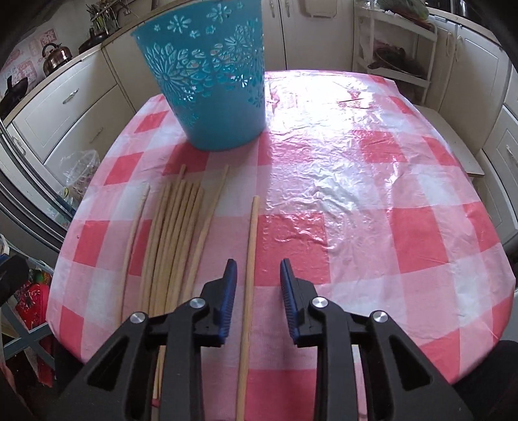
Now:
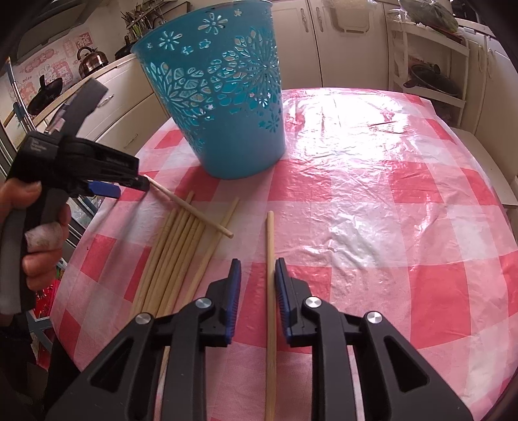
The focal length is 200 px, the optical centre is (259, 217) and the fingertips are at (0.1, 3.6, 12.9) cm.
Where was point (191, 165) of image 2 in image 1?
[177, 143]
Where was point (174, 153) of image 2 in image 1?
[157, 134]
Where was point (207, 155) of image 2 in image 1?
[196, 131]
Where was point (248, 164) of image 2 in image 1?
[236, 136]
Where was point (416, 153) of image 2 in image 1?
[381, 124]
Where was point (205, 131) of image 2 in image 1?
[200, 107]
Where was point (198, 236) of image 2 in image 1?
[199, 200]
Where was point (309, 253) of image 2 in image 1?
[302, 203]
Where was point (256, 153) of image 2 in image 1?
[244, 126]
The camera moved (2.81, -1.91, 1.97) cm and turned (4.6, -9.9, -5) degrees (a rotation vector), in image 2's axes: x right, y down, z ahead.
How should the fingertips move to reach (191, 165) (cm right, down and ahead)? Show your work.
In image 1: (177, 143)
Lens distortion: too large to triangulate
Depth ≈ 23.3 cm
Right of the camera ≈ -8.5 cm
Down from the camera ≈ -6.4 cm
From the fingertips = (right, down, depth) − fingertips = (-8.5, -6.4, 23.3) − (0.1, 3.6, 12.9) = (-8.6, -10.0, 10.4) cm
Between the fingers? no
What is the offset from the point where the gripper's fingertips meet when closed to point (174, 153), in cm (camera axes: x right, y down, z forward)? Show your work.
In image 1: (157, 134)
Lens distortion: too large to triangulate
Depth ≈ 26.5 cm
Right of the camera ≈ -12.5 cm
Down from the camera ≈ -9.5 cm
From the fingertips = (right, down, depth) − fingertips = (-12.5, -9.5, 26.5) − (0.1, 3.6, 12.9) = (-12.6, -13.1, 13.6) cm
Between the fingers? no
